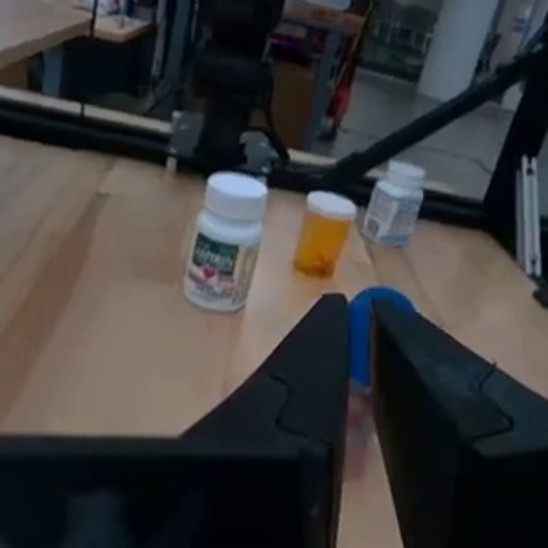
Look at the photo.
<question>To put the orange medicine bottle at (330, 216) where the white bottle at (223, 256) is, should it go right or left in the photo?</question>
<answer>left</answer>
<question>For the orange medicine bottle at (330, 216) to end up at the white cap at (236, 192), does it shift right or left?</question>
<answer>left</answer>
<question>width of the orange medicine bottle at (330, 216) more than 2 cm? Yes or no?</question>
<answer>yes</answer>
